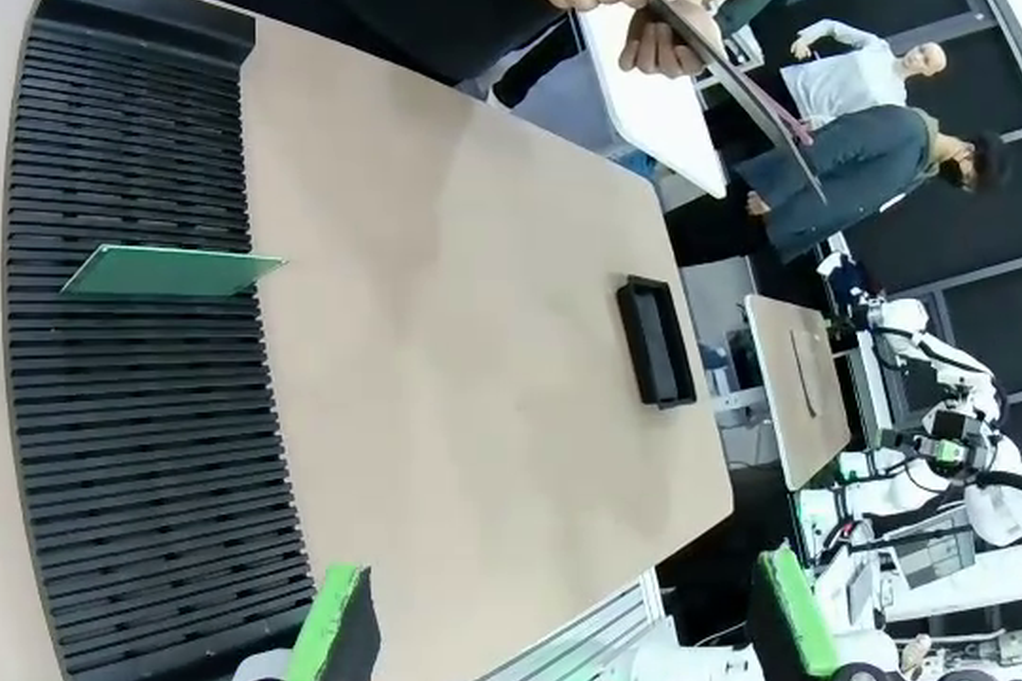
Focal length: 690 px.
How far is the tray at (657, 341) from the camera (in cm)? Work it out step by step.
Real size ≈ 19.1 cm
Edge pixels: (639, 276), (671, 405)
Apparent size = √((671 − 639)² + (405 − 276)²) = 133 px
Distance from the camera = focal length × real size / apparent size = 690 × 19.1 / 133 = 99.1 cm
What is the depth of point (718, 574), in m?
2.12
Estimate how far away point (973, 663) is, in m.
4.23
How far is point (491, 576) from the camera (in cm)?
59.4
